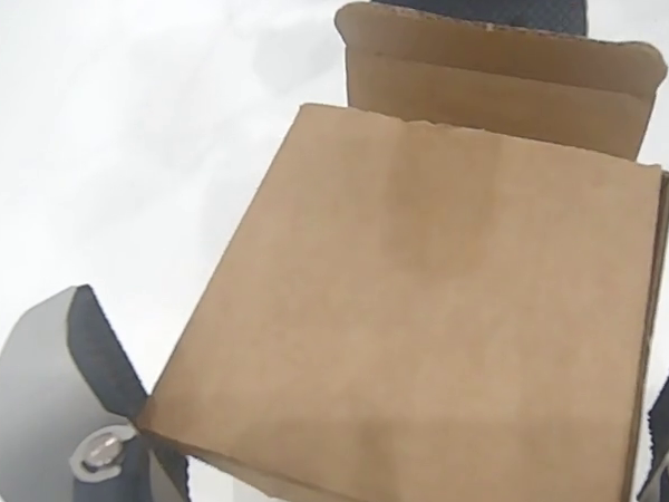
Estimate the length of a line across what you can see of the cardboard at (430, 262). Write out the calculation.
Real span ≈ 8.2 cm
Edges: (249, 207), (650, 329)
Apparent span = sqrt((650 - 249)^2 + (329 - 207)^2) = 419 px
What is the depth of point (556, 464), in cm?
8.6
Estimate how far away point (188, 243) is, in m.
0.21
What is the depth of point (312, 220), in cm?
10.8
